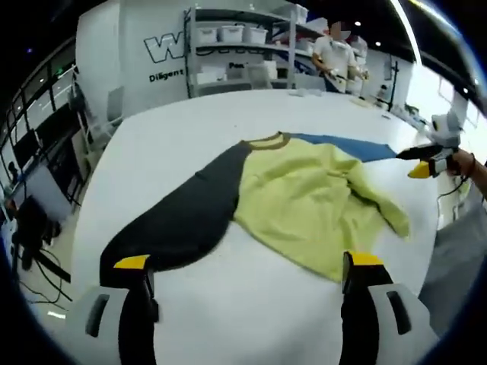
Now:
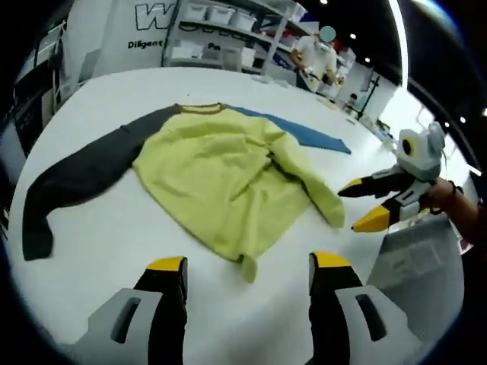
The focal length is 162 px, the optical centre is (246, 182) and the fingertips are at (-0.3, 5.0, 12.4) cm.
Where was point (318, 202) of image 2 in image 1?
[390, 219]
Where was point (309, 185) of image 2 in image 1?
[383, 205]
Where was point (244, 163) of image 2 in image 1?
[332, 197]
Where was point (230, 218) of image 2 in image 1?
[336, 250]
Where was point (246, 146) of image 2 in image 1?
[329, 180]
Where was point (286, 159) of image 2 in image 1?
[362, 186]
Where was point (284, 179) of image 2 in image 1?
[361, 203]
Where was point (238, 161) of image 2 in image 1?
[327, 196]
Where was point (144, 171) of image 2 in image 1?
[250, 222]
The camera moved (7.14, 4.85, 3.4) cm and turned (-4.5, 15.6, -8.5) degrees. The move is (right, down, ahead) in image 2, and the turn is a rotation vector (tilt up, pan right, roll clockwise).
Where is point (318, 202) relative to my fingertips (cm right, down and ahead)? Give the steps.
Same point in image 1: (390, 219)
Lens distortion: too large to triangulate
Estimated depth ≈ 22.3 cm
Right of the camera ≈ 10.6 cm
Down from the camera ≈ 3.1 cm
From the fingertips = (right, down, depth) - fingertips = (10.6, 3.1, 22.3) - (-0.3, 5.0, 12.4) = (10.9, -1.9, 9.9) cm
Would closing now pinch that exact spot? no
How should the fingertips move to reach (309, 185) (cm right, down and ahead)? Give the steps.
Same point in image 1: (383, 205)
Lens distortion: too large to triangulate
Estimated depth ≈ 22.2 cm
Right of the camera ≈ 9.0 cm
Down from the camera ≈ 0.4 cm
From the fingertips = (right, down, depth) - fingertips = (9.0, 0.4, 22.2) - (-0.3, 5.0, 12.4) = (9.3, -4.6, 9.8) cm
Would closing now pinch that exact spot? no
